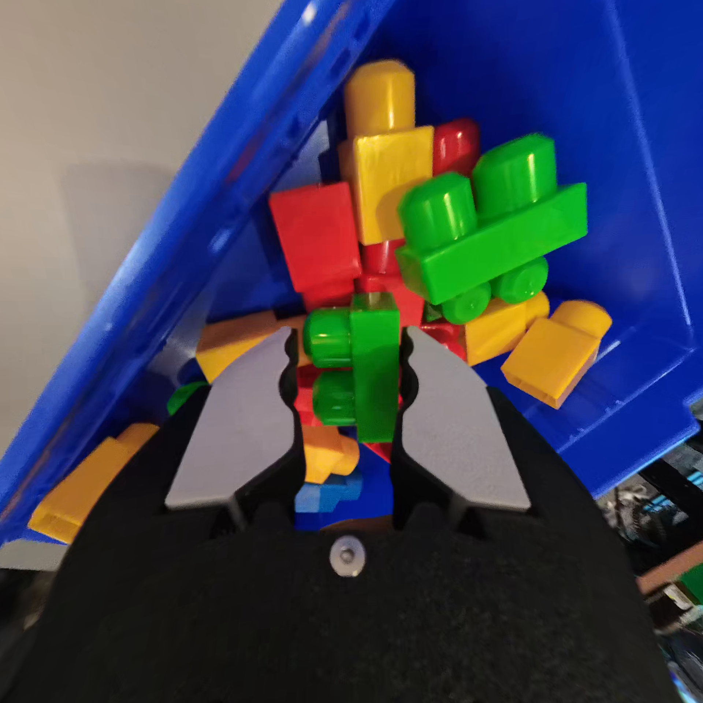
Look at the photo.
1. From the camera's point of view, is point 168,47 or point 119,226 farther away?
Point 119,226.
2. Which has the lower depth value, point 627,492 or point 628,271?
Point 628,271.
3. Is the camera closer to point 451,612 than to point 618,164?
Yep.
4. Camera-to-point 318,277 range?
About 12.9 cm.
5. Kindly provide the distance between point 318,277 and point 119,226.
About 9.2 cm.
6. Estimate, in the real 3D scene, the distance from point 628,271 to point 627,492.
About 307.5 cm.
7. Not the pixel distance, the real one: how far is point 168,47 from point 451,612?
About 18.1 cm.
